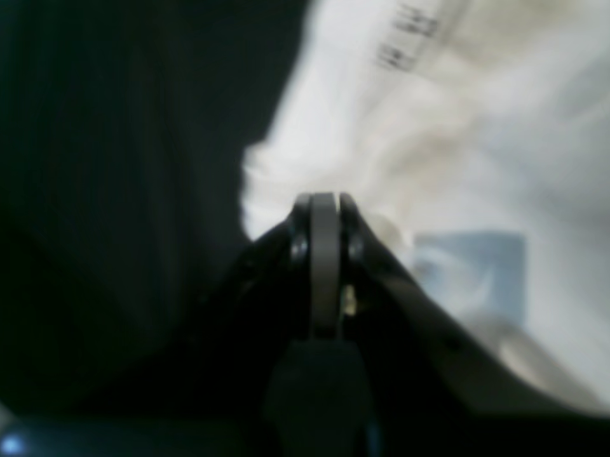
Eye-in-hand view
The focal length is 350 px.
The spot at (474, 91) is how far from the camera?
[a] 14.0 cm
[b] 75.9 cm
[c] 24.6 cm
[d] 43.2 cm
[a]
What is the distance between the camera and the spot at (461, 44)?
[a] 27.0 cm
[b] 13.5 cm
[b]
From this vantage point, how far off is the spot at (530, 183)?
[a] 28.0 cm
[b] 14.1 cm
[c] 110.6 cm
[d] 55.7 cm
[b]
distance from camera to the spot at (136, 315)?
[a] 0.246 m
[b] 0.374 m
[a]
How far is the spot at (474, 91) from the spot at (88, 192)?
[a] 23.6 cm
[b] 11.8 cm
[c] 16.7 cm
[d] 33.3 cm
[a]
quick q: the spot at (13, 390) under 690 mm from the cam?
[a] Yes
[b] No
[a]
